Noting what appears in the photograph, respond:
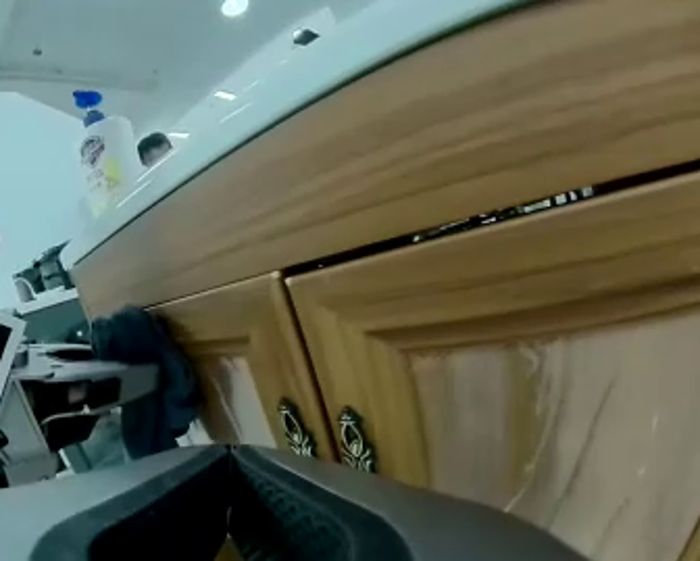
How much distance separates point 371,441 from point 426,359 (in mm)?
59

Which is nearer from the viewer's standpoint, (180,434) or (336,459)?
(336,459)

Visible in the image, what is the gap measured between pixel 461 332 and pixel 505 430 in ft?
0.20

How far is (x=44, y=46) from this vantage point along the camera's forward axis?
2575 mm

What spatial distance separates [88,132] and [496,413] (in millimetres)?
469

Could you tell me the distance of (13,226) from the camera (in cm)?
195.2

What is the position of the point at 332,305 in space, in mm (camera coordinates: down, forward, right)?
(13, 162, -9)

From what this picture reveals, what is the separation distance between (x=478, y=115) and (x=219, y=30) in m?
6.24

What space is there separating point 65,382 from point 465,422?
23.5 cm

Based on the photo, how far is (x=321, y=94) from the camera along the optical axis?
5.34 inches

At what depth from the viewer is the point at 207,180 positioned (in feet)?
0.56

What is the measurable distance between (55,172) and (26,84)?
2.19 metres

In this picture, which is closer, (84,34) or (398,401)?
(398,401)

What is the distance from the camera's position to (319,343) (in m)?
0.17

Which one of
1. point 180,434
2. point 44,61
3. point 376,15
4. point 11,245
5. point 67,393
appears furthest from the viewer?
point 44,61

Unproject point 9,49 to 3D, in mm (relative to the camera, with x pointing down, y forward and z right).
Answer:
(-3567, 2159, -4388)

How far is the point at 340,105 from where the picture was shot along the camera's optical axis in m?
0.14

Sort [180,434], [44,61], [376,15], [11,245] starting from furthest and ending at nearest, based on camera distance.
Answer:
[44,61] → [11,245] → [180,434] → [376,15]

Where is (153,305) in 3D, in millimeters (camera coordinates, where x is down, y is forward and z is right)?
(20, 221, -158)

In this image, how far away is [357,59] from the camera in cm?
12.5

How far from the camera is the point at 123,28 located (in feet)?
10.54

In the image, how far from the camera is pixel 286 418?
192 millimetres

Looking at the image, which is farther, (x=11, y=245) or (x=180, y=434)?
(x=11, y=245)
